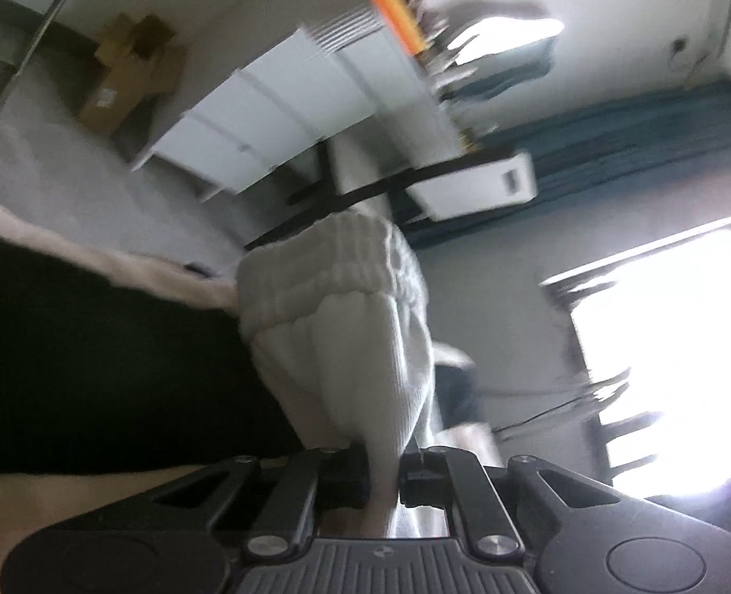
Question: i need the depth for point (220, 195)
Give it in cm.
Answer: 133.9 cm

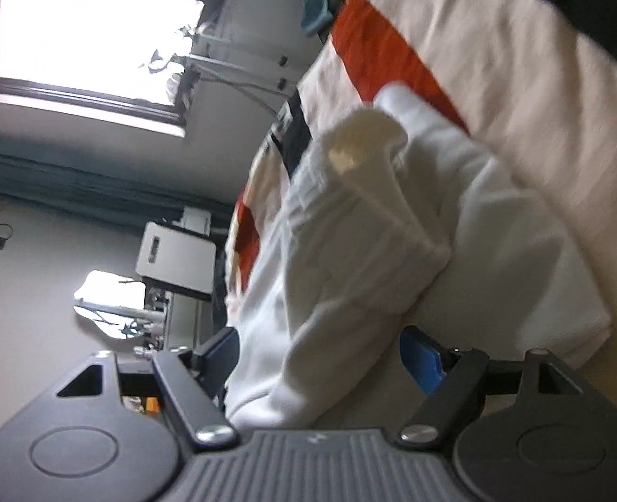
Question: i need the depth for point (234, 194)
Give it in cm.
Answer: 207.8 cm

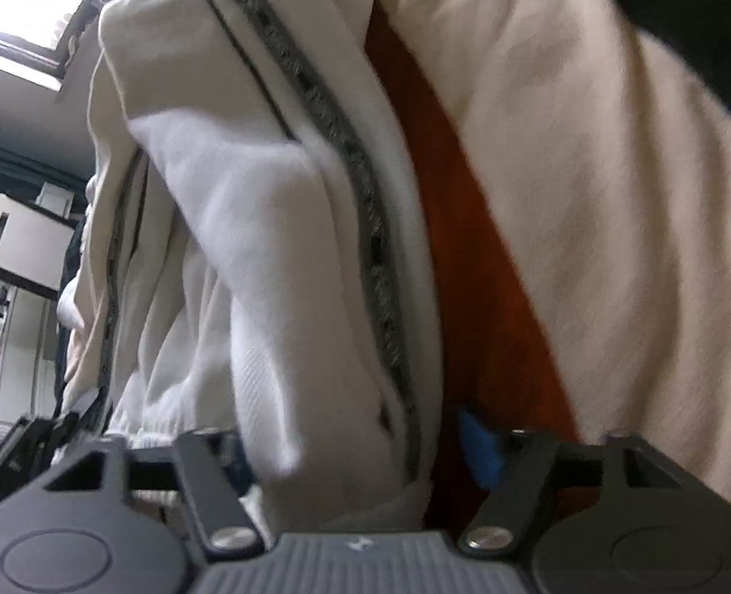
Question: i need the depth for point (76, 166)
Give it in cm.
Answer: 163.0 cm

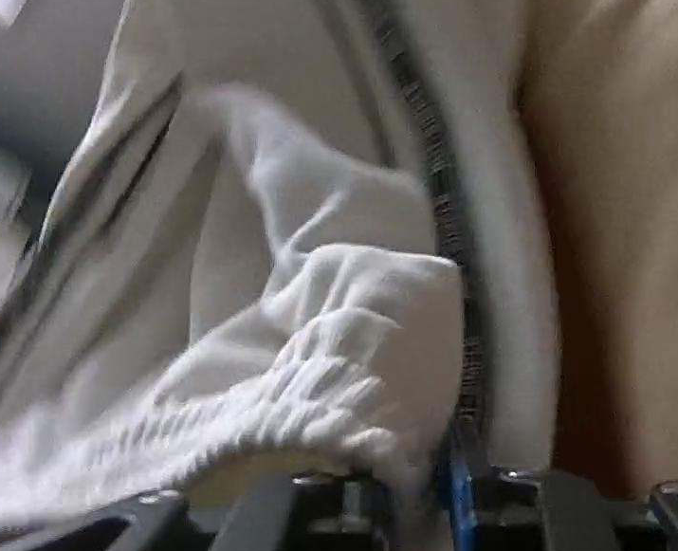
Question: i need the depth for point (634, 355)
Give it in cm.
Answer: 21.0 cm

